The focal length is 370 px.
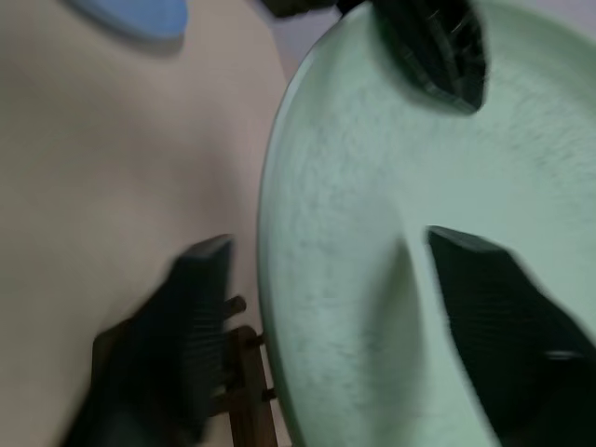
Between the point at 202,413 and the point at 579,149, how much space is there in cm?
16.1

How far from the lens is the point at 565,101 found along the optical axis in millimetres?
139

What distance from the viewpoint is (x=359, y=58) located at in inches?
4.74

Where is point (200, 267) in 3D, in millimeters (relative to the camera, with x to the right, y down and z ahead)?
(-19, 9, 76)

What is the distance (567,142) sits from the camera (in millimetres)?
143

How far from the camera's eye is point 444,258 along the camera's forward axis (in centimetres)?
9.1

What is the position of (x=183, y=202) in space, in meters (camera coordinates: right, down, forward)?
(-0.086, -0.016, 0.286)

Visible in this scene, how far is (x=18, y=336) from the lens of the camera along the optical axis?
0.166 m

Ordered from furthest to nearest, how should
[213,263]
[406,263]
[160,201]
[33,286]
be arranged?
[160,201], [33,286], [406,263], [213,263]

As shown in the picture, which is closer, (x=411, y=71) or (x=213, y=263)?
(x=213, y=263)

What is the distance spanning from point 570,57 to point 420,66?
0.055m

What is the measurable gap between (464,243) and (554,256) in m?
0.074

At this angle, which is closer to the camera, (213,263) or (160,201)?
(213,263)

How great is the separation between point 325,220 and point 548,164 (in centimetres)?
10.4

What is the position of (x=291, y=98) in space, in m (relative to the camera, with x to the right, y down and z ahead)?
(-0.001, -0.032, 0.095)

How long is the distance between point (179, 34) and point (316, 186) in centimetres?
35.6

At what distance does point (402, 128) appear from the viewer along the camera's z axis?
0.126 meters

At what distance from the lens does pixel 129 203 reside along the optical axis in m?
0.245

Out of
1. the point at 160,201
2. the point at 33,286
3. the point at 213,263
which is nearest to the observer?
the point at 213,263

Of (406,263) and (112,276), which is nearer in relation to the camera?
(406,263)

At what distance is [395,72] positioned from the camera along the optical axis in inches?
5.13

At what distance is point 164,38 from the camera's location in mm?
349

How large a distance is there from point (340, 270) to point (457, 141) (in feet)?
0.237
